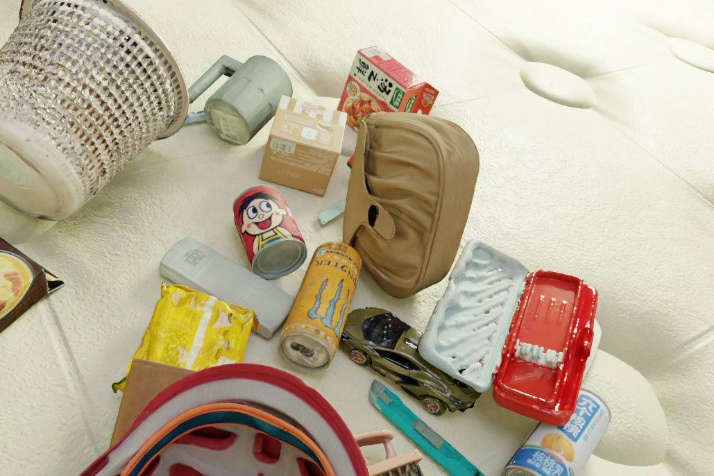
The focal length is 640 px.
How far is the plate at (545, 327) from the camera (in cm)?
74.0
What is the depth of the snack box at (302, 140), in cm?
84.7
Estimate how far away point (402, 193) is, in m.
0.657
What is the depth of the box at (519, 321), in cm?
67.4
